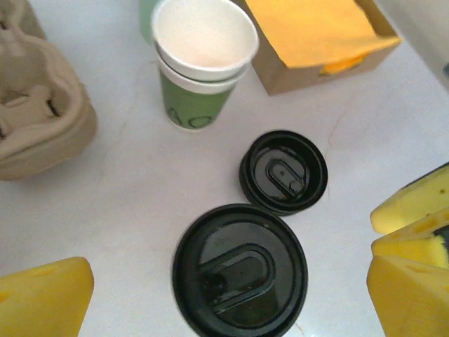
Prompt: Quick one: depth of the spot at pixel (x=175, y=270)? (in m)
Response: ~0.172 m

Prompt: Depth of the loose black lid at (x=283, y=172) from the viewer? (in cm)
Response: ~30.3 cm

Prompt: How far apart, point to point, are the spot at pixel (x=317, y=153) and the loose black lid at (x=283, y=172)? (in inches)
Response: ~1.6 in

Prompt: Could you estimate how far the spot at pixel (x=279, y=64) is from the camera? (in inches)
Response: ~13.1 in

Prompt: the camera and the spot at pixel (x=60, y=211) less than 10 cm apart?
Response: no

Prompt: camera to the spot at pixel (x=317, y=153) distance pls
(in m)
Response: ~0.297 m

